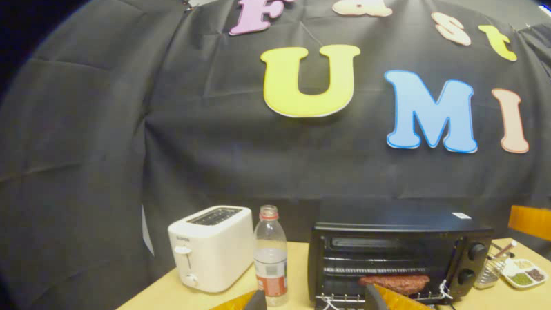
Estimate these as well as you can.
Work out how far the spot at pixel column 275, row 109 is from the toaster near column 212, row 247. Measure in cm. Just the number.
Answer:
53.0
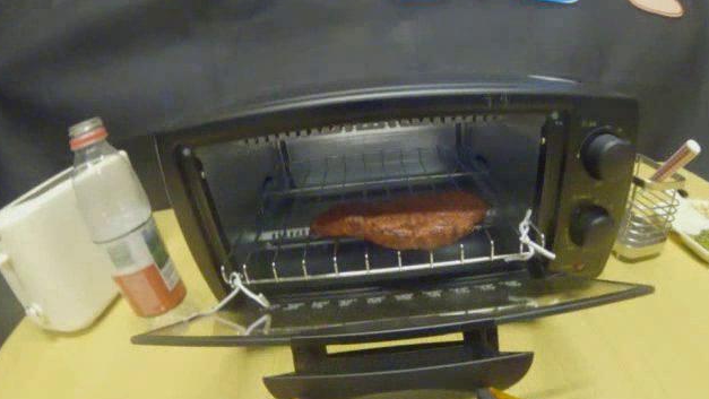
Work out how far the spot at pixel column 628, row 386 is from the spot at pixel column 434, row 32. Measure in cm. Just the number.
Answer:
58.6
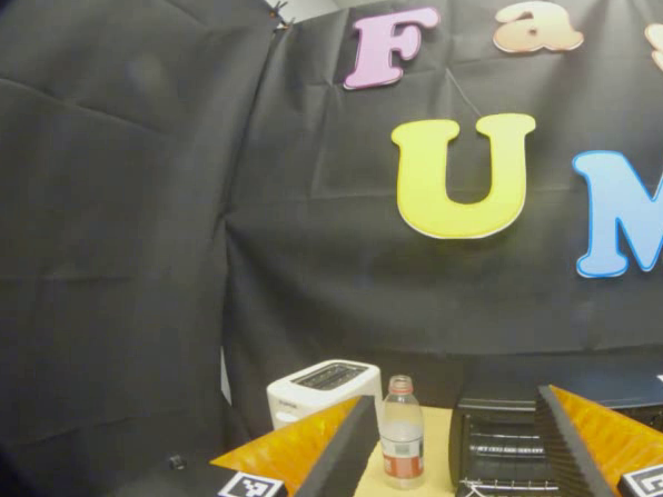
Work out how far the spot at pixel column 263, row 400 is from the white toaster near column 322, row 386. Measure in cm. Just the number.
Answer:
55.3
